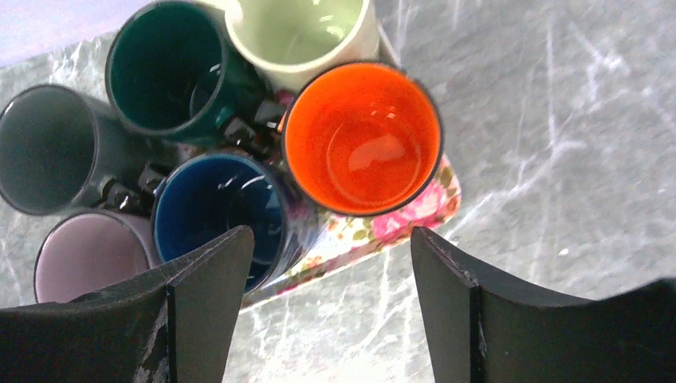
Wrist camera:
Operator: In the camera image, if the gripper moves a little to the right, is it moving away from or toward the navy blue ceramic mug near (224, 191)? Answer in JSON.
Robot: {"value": "away from"}
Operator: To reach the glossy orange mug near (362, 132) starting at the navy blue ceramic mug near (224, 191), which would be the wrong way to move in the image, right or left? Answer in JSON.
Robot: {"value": "left"}
